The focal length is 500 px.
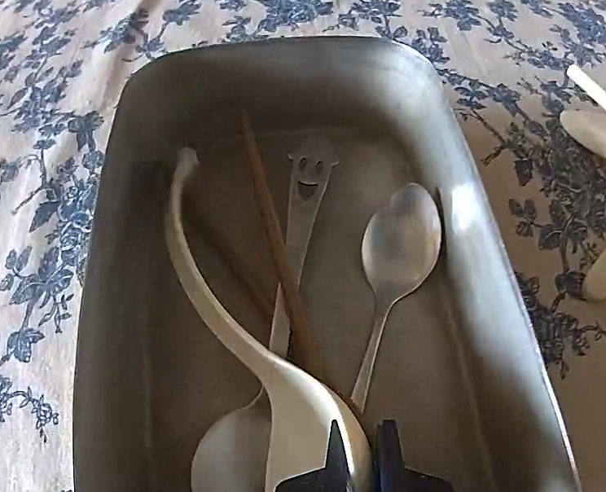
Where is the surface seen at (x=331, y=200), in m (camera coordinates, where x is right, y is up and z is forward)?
(0.012, 0.019, 0.213)

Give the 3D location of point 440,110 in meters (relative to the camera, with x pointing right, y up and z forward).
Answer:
(0.050, 0.052, 0.180)

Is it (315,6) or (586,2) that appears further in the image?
(586,2)

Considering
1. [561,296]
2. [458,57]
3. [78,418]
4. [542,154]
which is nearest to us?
[78,418]

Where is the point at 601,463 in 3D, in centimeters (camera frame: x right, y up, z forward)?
(10.9, -7.8, 14.7)

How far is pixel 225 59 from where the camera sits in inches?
7.79

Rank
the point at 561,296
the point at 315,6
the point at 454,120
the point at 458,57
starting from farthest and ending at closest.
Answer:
1. the point at 315,6
2. the point at 458,57
3. the point at 561,296
4. the point at 454,120

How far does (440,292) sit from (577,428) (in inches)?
2.94

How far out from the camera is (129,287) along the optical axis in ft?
0.554

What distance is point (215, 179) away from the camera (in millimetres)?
221

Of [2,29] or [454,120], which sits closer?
[454,120]

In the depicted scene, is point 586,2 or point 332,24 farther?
point 586,2

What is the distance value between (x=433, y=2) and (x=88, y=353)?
32.3cm

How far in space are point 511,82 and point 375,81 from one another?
0.113m

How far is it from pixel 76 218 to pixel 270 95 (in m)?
0.103

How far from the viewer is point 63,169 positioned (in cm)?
23.3

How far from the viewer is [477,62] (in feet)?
0.920

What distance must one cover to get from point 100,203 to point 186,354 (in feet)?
0.207

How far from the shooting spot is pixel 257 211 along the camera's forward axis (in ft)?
0.692

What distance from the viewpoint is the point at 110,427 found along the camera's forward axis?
0.423 ft

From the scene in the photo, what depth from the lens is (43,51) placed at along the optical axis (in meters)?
0.303

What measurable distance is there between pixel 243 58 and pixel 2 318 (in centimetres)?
14.9

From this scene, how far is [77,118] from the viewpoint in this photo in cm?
25.3
